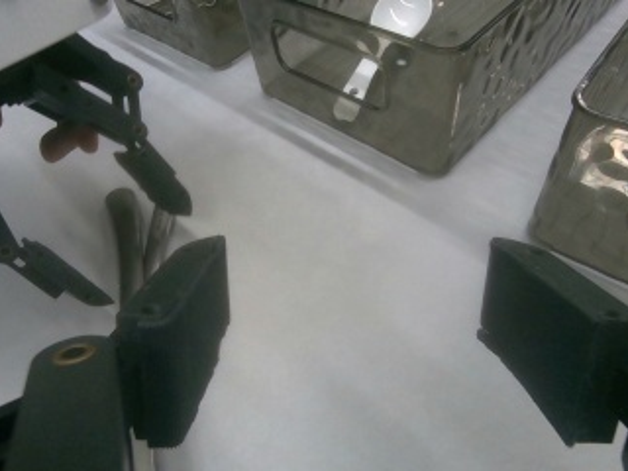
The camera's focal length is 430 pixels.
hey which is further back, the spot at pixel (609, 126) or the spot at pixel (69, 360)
the spot at pixel (609, 126)
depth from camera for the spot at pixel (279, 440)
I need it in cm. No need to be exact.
~17 cm
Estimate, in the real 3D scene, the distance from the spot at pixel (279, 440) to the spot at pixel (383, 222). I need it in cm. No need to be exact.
~11 cm
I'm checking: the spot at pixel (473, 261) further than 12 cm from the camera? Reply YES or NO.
YES
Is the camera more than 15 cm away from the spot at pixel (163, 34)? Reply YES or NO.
YES
